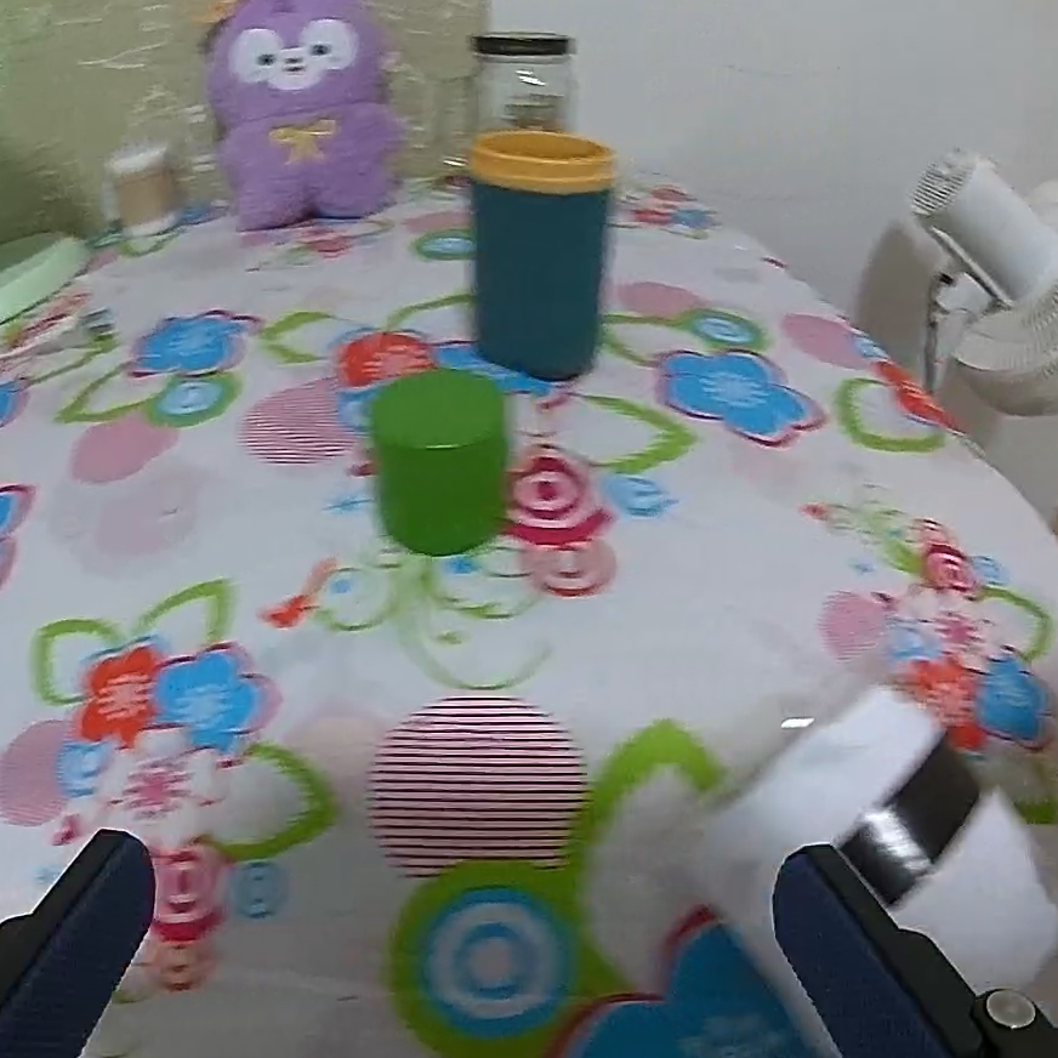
Q1. Which one is farther, camera-wise: the white fan or the flowered cloth?
a: the white fan
b: the flowered cloth
A1. a: the white fan

Q2. Would the green cup go between two walls 4 inches apart?
a: No
b: Yes
A2. b: Yes

Q3. Length of the green cup?
a: 1.2 inches
b: 5.6 inches
c: 2.6 inches
A3. c: 2.6 inches

